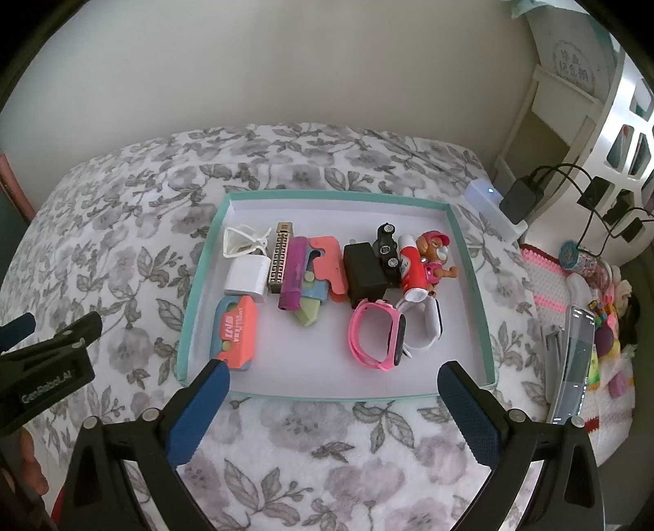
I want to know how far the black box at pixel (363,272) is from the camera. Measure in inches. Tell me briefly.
Maybe 8.9 inches.
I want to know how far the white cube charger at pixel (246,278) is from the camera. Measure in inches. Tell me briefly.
Maybe 9.1 inches.
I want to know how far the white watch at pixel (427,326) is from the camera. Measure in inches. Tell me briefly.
Maybe 8.8 inches.
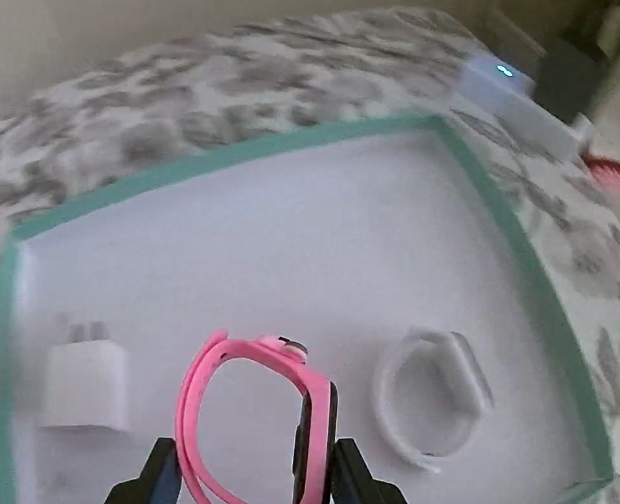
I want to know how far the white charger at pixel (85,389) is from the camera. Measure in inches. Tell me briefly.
Maybe 6.0 inches.
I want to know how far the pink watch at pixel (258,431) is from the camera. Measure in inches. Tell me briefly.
Maybe 6.6 inches.
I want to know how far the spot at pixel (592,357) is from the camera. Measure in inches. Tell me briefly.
Maybe 7.3 inches.
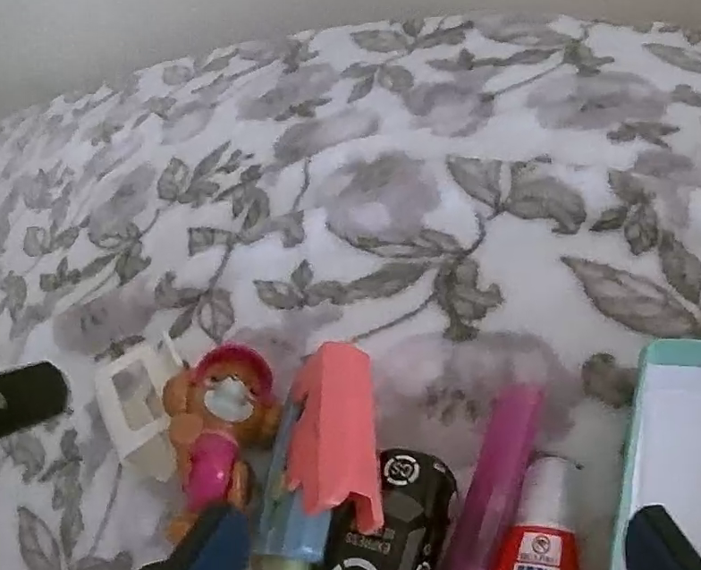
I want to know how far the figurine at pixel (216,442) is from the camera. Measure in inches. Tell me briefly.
Maybe 7.2 inches.
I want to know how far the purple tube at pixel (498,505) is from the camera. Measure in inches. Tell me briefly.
Maybe 6.1 inches.
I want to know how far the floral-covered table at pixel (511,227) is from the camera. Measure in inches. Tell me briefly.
Maybe 9.2 inches.
